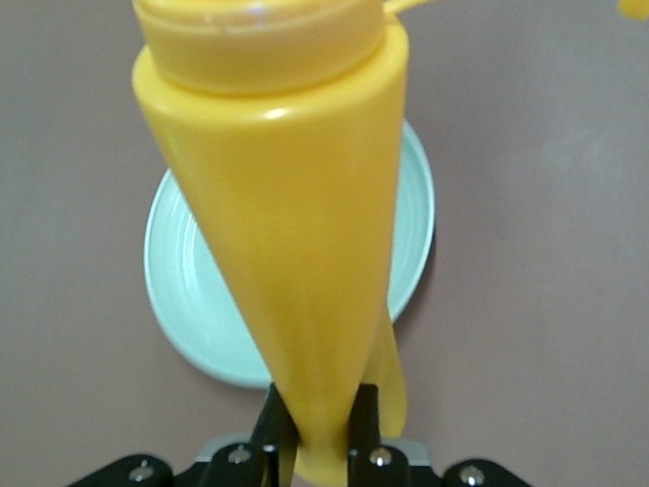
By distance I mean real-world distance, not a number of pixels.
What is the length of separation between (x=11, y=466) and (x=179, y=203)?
218 mm

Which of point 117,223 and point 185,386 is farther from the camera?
point 117,223

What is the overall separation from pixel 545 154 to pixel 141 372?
0.301 metres

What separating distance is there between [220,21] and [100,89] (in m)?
0.470

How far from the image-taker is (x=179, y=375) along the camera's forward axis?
372mm

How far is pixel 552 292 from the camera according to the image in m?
0.297

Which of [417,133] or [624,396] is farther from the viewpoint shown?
[417,133]

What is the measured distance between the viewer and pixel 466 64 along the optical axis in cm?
35.7

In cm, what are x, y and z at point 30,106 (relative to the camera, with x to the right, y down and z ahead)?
(-26.8, -12.6, 50.8)

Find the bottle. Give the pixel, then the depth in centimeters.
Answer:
[282,187], 7.1 centimeters

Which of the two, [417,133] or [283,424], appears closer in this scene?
[283,424]

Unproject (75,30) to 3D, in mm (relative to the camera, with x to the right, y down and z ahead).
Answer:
(-233, -201, 516)

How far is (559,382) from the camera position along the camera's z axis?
0.284 metres

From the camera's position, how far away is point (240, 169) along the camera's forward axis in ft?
0.227

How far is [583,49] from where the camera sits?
1.080 feet

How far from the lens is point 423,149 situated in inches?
12.74

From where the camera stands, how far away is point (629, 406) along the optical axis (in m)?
0.269

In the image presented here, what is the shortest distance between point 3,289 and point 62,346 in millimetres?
85
